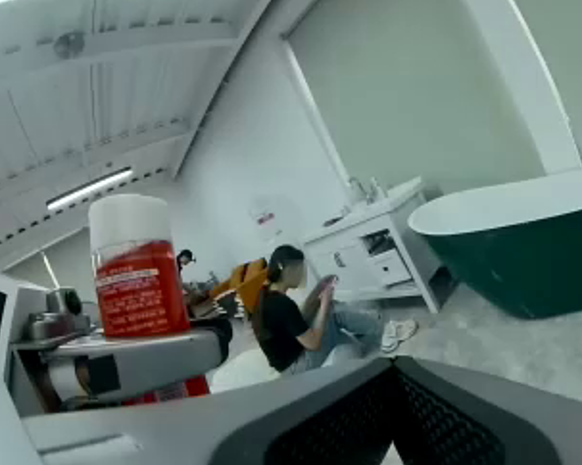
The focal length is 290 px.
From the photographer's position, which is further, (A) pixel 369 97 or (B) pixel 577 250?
(A) pixel 369 97

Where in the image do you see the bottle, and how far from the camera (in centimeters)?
(135,271), 18.8 centimeters

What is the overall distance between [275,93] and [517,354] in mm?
2751

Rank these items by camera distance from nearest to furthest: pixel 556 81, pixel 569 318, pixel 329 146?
pixel 569 318 < pixel 556 81 < pixel 329 146

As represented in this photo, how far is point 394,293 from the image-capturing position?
1.843 m

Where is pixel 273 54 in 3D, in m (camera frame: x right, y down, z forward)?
(-0.241, -1.586, 2.462)

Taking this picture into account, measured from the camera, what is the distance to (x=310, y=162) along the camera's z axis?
264.2cm

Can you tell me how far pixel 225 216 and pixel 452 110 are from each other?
3766mm

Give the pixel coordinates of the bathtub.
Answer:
(563, 235)

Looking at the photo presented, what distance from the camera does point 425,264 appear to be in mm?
1681

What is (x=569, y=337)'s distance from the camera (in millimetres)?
779

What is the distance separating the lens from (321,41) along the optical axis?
2124 mm

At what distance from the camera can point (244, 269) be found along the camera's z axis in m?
4.493

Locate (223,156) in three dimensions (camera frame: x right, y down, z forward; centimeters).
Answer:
(-91.3, -98.4, 394.3)

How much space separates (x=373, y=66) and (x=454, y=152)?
0.872 metres

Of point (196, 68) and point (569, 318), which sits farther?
point (196, 68)

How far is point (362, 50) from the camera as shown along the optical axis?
1.875m

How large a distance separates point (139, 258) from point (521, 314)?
1489 mm

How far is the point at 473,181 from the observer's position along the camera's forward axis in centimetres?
161.4
